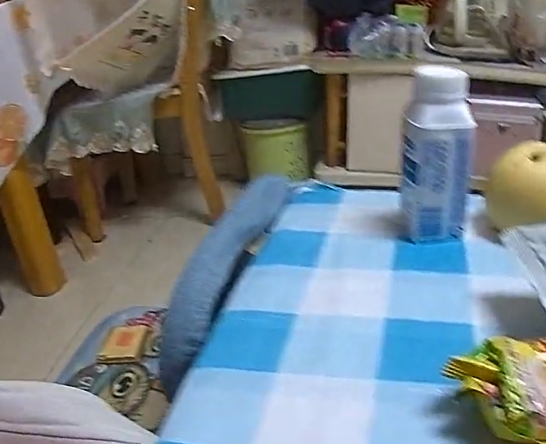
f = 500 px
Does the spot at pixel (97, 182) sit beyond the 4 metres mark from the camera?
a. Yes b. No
b
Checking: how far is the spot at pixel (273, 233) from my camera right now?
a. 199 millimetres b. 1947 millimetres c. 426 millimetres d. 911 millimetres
c
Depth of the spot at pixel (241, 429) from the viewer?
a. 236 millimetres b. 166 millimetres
a
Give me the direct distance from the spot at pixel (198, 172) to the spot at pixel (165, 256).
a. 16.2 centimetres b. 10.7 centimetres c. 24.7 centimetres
c
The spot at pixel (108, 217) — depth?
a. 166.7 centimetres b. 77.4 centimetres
a
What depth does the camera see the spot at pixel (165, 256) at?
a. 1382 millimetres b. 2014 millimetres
a
